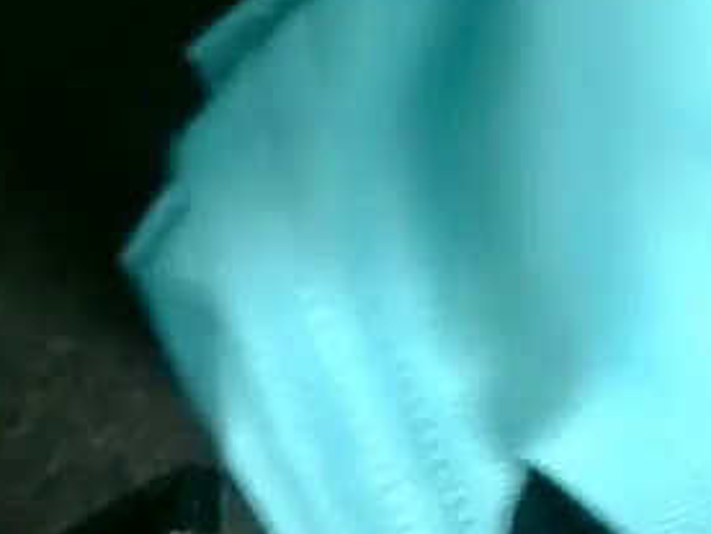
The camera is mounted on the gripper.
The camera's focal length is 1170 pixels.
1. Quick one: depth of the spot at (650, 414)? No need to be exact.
6 inches from the camera.
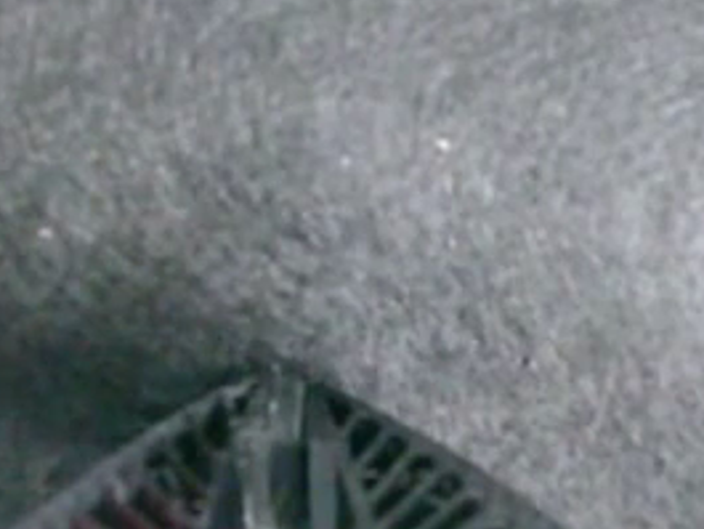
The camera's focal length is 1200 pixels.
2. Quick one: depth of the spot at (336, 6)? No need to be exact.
5 inches from the camera.
